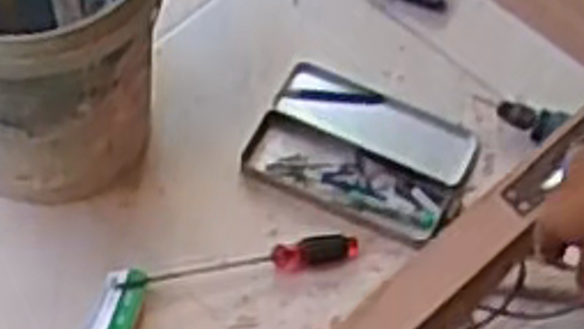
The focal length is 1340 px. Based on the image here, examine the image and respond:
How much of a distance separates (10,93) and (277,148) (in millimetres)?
413

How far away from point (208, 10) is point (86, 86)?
0.373 meters

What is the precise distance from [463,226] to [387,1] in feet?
3.287

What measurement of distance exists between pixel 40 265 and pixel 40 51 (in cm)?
34.8

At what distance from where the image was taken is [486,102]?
5.772 feet

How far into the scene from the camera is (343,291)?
1.653m

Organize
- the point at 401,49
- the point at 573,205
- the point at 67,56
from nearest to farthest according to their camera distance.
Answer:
the point at 573,205 < the point at 67,56 < the point at 401,49

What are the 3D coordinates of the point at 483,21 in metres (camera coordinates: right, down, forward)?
(0.262, -0.195, 1.848)

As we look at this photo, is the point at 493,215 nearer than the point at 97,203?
Yes

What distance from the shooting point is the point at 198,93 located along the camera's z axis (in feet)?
5.786

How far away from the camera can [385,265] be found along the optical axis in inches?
66.26

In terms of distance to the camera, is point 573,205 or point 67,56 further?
point 67,56

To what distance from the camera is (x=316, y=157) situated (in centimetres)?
172.5

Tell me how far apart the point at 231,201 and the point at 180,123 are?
0.443 ft

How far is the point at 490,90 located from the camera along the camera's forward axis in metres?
1.815

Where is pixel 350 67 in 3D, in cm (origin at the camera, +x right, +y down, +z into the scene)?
(8.0, -13.2, 183.3)

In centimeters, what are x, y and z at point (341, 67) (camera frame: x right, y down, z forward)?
(6.7, -13.2, 183.3)

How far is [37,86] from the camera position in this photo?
1.427m

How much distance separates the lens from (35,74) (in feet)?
4.623

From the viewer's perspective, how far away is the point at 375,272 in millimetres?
1670

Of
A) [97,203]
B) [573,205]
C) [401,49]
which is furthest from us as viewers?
[401,49]

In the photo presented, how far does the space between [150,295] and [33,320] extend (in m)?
0.145

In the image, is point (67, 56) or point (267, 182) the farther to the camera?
point (267, 182)
